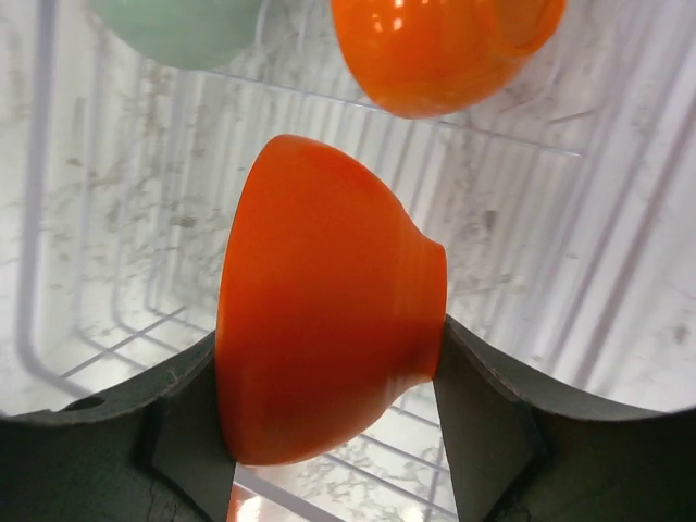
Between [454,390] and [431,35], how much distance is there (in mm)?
131

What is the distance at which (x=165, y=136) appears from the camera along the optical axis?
0.35m

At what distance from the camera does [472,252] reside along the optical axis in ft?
0.92

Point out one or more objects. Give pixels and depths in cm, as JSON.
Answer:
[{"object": "red-orange bowl", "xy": [327, 348], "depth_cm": 10.5}]

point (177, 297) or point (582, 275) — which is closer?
point (582, 275)

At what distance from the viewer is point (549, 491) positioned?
63 mm

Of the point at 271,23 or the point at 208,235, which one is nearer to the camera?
the point at 271,23

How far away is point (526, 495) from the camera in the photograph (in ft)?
0.23

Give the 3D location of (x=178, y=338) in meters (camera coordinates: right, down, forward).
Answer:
(-0.148, 0.068, 0.375)

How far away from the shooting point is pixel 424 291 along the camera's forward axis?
0.12 metres

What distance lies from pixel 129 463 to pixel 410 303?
0.08 metres

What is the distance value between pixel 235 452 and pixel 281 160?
0.255ft

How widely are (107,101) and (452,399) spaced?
38.2cm

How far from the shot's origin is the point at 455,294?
28.8 cm

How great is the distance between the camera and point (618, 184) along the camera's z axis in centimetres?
24.6

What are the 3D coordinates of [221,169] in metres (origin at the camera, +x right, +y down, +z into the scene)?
(-0.098, -0.073, 0.333)

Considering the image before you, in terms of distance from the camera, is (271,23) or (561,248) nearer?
(561,248)

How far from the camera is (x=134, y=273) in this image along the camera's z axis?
38.1 centimetres
